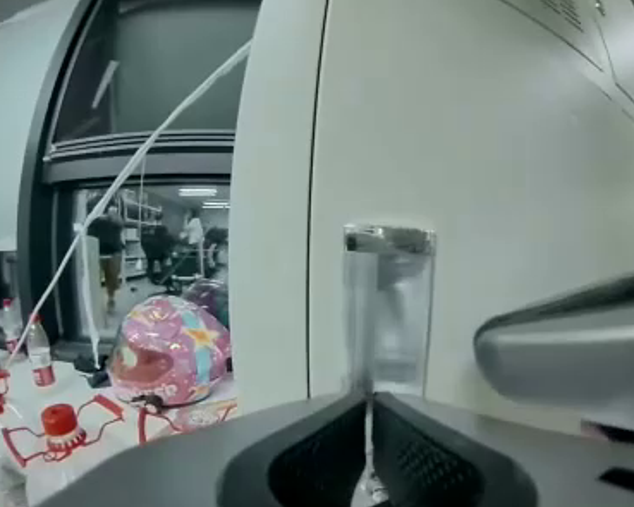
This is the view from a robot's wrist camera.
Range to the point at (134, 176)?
0.778 metres

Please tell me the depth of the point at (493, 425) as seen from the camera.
0.059 metres

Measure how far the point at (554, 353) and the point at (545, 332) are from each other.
0.007 metres

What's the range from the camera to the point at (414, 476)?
0.066 metres

